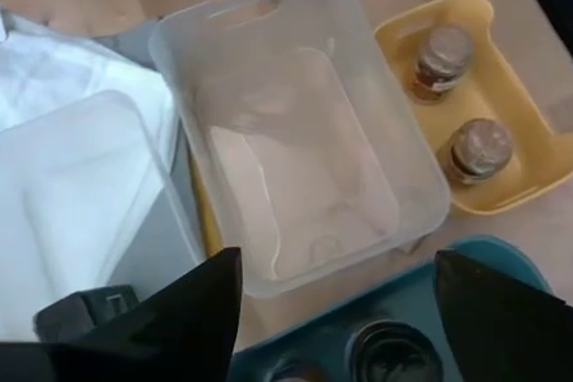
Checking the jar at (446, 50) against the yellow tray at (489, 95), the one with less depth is the jar.
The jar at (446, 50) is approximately 4 centimetres in width.
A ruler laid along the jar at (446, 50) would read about 6 centimetres.
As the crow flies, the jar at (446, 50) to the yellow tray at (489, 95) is 7 centimetres.
